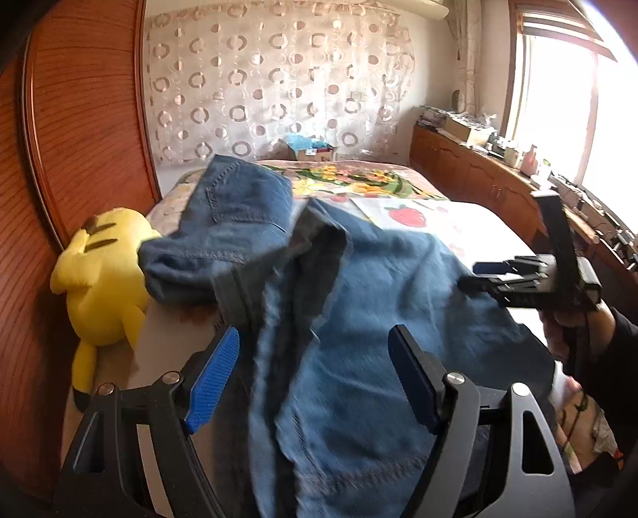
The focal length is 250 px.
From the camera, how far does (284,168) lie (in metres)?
1.267

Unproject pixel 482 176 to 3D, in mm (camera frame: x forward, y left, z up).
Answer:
(1285, -1139, 609)

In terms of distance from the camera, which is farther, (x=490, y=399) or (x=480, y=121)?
(x=480, y=121)

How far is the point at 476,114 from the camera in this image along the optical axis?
56.93 inches

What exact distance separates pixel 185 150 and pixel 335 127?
1260mm

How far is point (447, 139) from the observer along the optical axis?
1530 millimetres

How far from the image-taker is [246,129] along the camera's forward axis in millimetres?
1674

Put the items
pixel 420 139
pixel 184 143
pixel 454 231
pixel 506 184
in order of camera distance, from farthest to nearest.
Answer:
pixel 420 139, pixel 184 143, pixel 506 184, pixel 454 231

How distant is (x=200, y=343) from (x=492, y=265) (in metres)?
0.319

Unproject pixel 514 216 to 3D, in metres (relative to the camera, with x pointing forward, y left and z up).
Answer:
(1.084, -1.210, 0.303)

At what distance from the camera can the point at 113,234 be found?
437 millimetres

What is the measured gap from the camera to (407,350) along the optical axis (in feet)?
0.297

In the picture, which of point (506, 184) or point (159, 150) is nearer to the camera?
point (506, 184)

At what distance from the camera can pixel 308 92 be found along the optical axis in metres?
1.577

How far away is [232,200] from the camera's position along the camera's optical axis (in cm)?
32.5

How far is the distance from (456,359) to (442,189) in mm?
1962

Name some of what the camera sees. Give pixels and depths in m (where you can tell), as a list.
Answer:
- yellow plush toy (103, 279): 0.320 m
- folded-over leg (240, 214): 0.310 m
- dark inner waistband (314, 255)
- wooden cabinet (479, 178): 1.322 m
- wooden headboard (80, 140)

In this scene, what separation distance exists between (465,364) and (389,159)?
226.2cm
